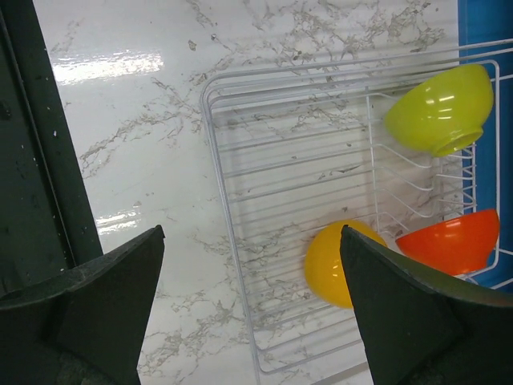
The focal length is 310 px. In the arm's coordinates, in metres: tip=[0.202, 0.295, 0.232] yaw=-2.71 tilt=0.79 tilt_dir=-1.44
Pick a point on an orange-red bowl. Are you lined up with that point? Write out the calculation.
Orange-red bowl: pixel (454, 246)
Going straight down, the gripper lands at: (196, 189)
Gap right in the image ≈ 0.257 m
Gap up in the image ≈ -0.060 m
Image right, in the arm's axes = (cos(yaw), sin(yaw)) = (cos(-2.71), sin(-2.71)) = (-0.908, -0.418)
Image up, in the arm's axes = (-sin(yaw), cos(yaw)) = (0.418, -0.908)
Move = gap right × image right + gap up × image up = 0.257 × (-0.908, -0.418) + (-0.060) × (0.418, -0.908) = (-0.258, -0.053) m
Goal = tip + move = (0.202, 0.295) + (-0.258, -0.053) = (-0.056, 0.242) m
Length of the move = √((-0.258)² + (-0.053)²) = 0.263 m
Lined up (within 0.02 m)? 0.263 ≥ 0.02, so no
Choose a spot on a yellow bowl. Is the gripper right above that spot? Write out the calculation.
Yellow bowl: pixel (438, 118)
Going straight down, the gripper lands at: (196, 189)
Gap right in the image ≈ 0.230 m
Gap up in the image ≈ 0.074 m
Image right, in the arm's axes = (cos(yaw), sin(yaw)) = (cos(-2.71), sin(-2.71)) = (-0.908, -0.418)
Image up, in the arm's axes = (-sin(yaw), cos(yaw)) = (0.418, -0.908)
Move = gap right × image right + gap up × image up = 0.230 × (-0.908, -0.418) + 0.074 × (0.418, -0.908) = (-0.178, -0.163) m
Goal = tip + move = (0.202, 0.295) + (-0.178, -0.163) = (0.024, 0.132) m
Length of the move = √((-0.178)² + (-0.163)²) = 0.241 m
Lined up (within 0.02 m)? 0.241 ≥ 0.02, so no
